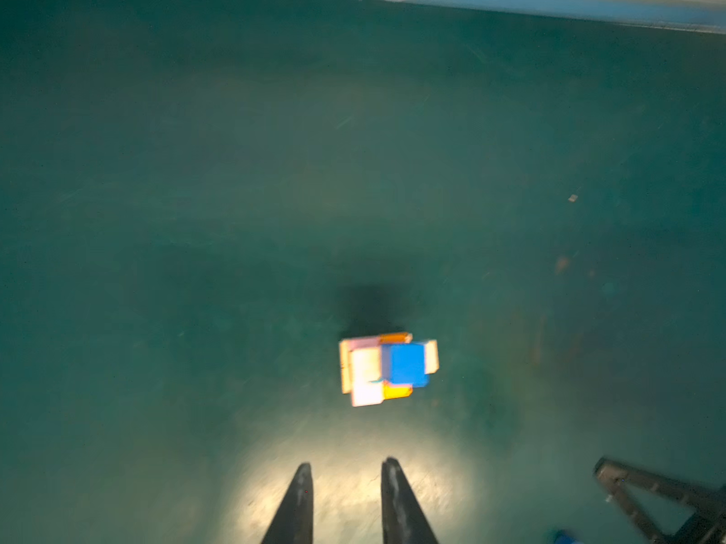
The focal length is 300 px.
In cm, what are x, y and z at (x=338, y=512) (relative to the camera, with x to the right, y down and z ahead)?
(-2.6, 23.7, 30.4)

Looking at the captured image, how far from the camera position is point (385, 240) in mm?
346

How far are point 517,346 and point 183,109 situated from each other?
443 millimetres

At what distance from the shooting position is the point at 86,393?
0.274 meters

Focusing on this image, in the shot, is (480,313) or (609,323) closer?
(480,313)

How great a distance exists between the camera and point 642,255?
0.404 m

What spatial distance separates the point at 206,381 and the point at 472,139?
389mm

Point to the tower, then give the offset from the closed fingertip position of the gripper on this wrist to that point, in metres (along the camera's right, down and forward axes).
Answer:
[386,370], offset (0.024, 0.017, 0.150)

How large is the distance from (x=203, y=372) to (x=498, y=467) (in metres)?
0.339

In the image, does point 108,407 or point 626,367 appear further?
point 626,367

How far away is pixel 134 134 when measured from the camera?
310mm

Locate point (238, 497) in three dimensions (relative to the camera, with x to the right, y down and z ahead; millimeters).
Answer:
(-127, 214, 288)

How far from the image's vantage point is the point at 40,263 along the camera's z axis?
0.921 feet

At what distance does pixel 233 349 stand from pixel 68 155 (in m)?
0.245

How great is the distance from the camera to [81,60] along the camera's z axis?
0.309 meters

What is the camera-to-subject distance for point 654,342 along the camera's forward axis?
395 mm

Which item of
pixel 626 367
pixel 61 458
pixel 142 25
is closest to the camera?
pixel 61 458

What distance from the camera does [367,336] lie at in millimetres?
331
